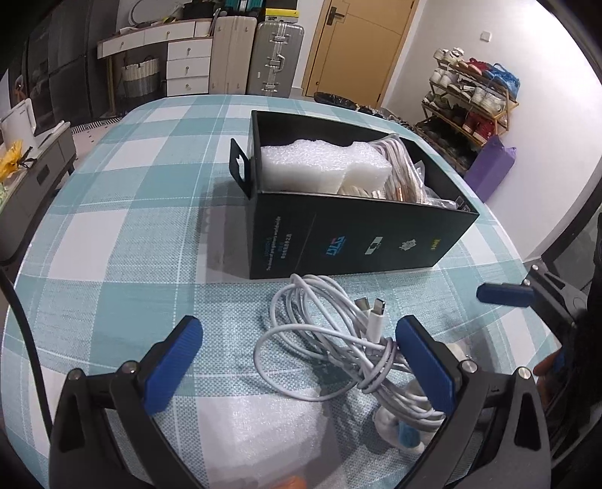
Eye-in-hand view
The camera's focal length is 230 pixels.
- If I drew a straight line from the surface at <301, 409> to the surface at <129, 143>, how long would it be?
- 360 mm
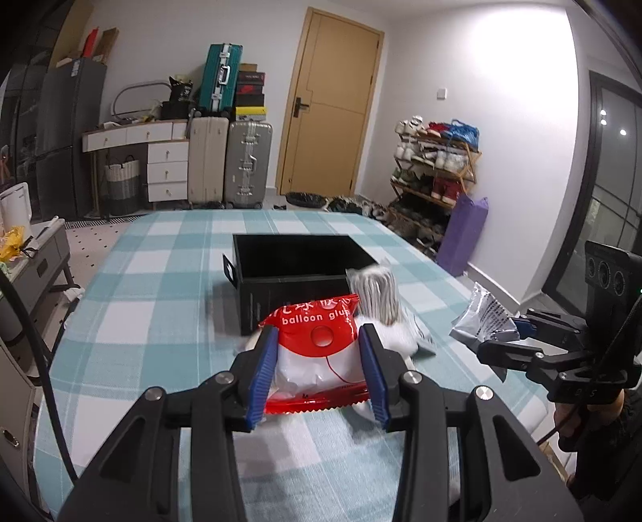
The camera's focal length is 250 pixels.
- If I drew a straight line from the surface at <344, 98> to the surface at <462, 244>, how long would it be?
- 1942 mm
